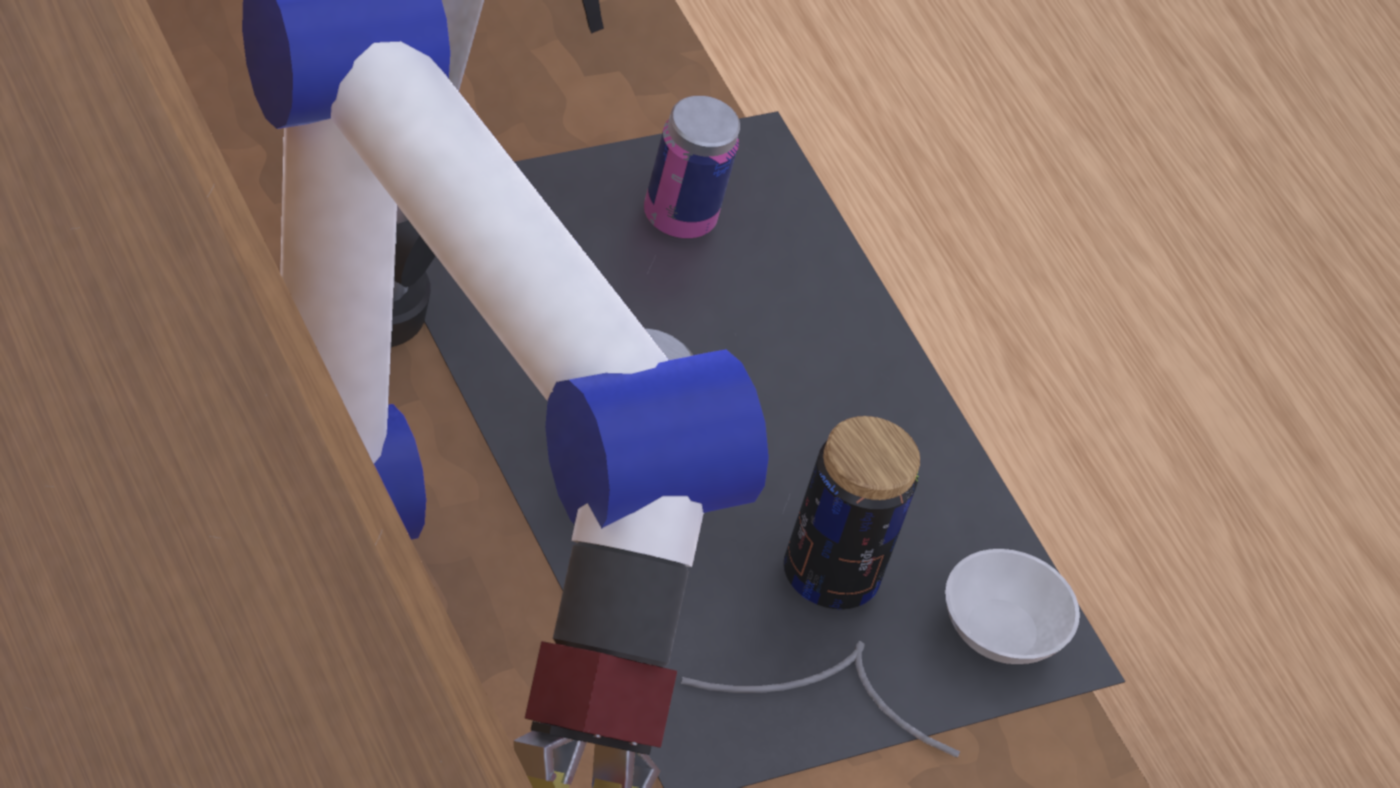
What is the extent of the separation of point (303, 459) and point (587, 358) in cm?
27.1

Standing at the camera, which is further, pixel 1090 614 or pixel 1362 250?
pixel 1362 250

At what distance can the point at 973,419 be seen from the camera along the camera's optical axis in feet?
13.609

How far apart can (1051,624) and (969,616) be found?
0.200 ft

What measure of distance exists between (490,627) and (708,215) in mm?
439

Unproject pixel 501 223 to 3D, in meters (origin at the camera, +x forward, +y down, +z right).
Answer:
(2.310, -0.106, -0.123)

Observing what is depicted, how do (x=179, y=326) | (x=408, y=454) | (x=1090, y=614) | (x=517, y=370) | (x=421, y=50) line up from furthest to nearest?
(x=1090, y=614)
(x=517, y=370)
(x=408, y=454)
(x=421, y=50)
(x=179, y=326)

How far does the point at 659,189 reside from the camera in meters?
2.936

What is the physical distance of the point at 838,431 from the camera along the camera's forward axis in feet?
8.757

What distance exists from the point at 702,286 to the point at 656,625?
71.6 centimetres

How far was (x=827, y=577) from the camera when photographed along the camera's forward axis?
271.6cm

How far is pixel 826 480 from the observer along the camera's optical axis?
2661 mm

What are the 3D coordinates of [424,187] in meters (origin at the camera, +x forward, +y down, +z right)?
(2.328, -0.129, -0.172)

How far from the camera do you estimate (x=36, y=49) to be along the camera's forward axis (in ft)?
7.805

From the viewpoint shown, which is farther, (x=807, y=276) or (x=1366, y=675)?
(x=1366, y=675)

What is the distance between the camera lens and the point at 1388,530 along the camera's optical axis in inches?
163.73

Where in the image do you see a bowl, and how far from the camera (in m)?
(1011,606), 2.777 m

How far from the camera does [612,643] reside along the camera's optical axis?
2247 mm
